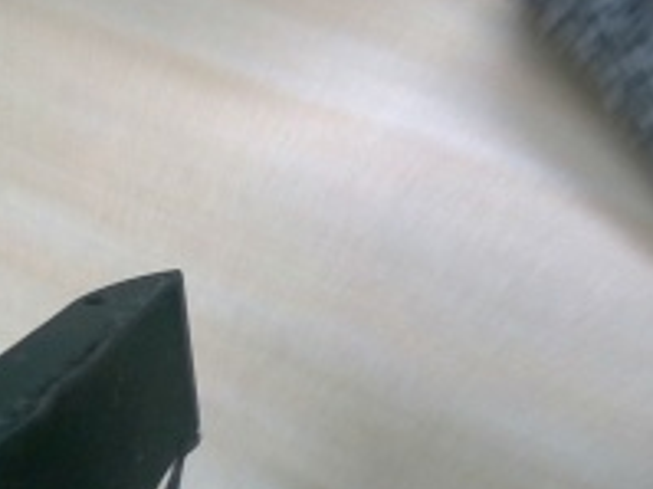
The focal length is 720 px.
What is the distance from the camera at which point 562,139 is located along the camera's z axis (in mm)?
142

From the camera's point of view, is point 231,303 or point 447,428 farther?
point 231,303

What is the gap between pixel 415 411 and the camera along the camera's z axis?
0.405 feet

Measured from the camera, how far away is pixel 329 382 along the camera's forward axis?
0.425 feet

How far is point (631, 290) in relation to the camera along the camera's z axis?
124 mm

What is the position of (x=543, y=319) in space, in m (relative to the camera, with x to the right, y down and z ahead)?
(0.040, 0.014, 0.126)

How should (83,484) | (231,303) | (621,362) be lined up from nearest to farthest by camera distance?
(83,484) < (621,362) < (231,303)

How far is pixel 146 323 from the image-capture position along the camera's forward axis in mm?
79

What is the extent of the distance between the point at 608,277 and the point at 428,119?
5.2cm

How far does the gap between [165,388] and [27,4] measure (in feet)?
0.474

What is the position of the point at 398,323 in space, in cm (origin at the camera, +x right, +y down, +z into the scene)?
(1.4, 1.5, 13.2)

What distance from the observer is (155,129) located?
0.165m

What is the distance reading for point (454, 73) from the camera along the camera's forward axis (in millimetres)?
156

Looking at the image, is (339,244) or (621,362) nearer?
(621,362)

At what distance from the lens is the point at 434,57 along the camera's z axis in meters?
0.159

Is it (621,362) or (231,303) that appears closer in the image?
(621,362)

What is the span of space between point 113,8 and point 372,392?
0.118m

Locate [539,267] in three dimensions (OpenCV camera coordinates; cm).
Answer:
(4.0, 0.4, 13.0)

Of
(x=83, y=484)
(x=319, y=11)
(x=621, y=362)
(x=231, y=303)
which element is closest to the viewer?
(x=83, y=484)

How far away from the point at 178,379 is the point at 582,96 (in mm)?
105

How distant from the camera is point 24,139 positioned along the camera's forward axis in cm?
17.2

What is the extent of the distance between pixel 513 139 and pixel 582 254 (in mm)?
30

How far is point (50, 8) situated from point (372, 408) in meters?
0.131
